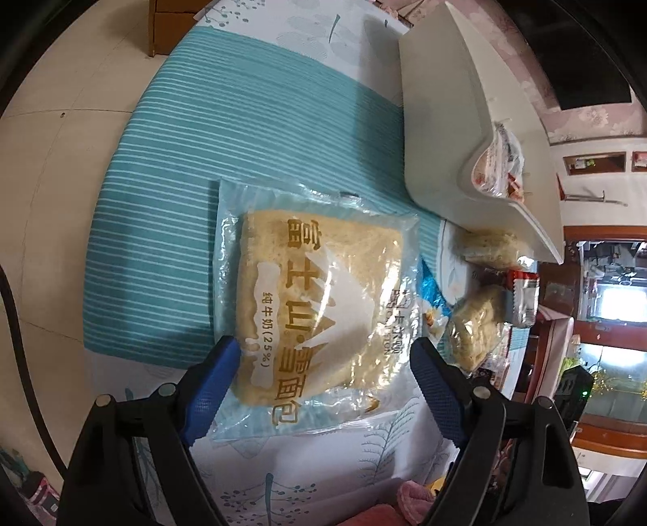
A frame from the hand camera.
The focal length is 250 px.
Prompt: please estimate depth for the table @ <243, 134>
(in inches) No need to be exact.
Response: Roughly 5 inches

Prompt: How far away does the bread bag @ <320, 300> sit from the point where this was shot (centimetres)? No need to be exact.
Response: Roughly 12 centimetres

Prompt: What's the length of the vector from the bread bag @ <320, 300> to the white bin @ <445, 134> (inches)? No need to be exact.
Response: Roughly 5 inches

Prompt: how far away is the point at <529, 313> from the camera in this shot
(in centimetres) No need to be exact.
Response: Roughly 19 centimetres

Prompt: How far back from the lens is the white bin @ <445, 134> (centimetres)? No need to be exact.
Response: Roughly 13 centimetres

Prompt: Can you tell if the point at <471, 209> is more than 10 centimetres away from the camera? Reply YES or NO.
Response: YES

